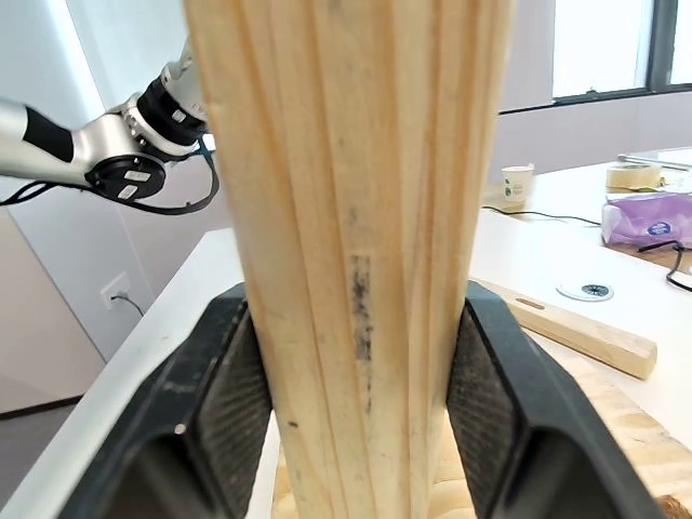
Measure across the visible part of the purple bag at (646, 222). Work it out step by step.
Real size ~ 8.0 cm
Edges: (646, 194), (646, 244)
Apparent size = 244 - 194 = 50 px
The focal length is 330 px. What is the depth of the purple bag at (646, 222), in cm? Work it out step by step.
Distance from the camera = focal length * real size / apparent size = 330 * 8.0 / 50 = 52.8 cm
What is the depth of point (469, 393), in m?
0.07
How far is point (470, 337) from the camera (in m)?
0.07
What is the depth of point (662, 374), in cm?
26.3
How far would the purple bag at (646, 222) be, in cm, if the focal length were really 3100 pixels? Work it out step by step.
Distance from the camera = focal length * real size / apparent size = 3100 * 8.0 / 50 = 496.0 cm
